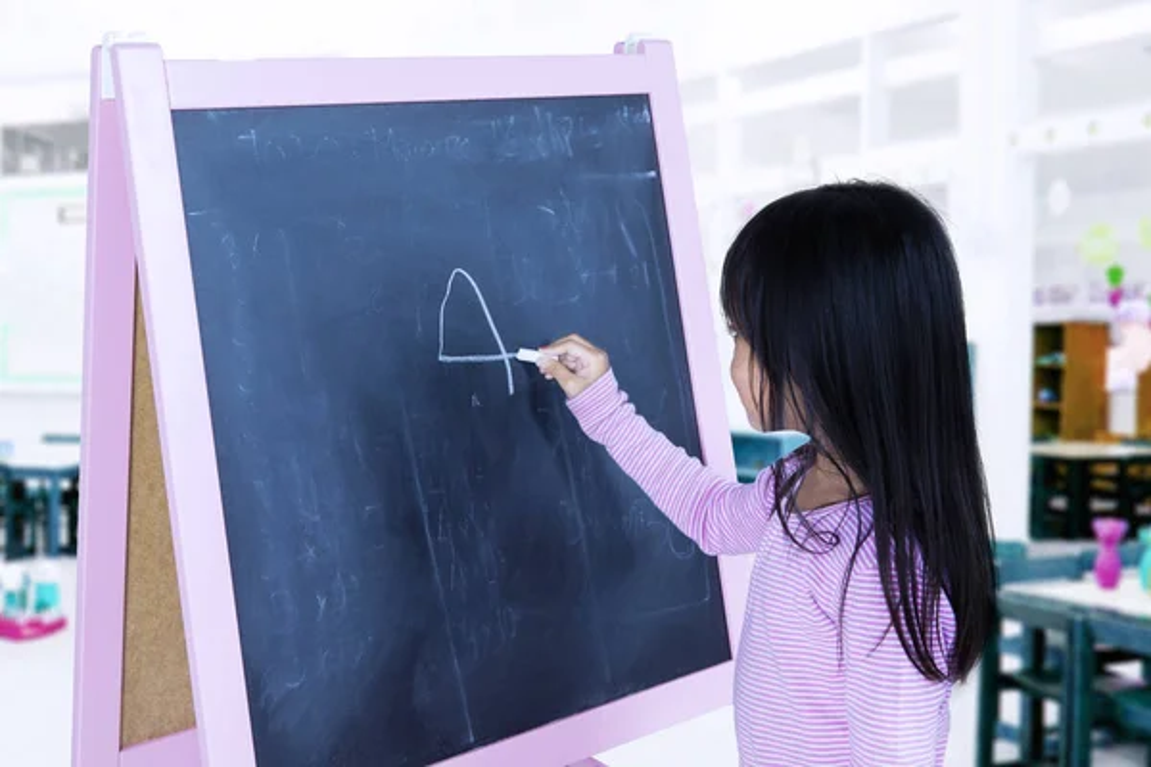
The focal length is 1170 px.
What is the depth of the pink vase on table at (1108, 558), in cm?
357.8
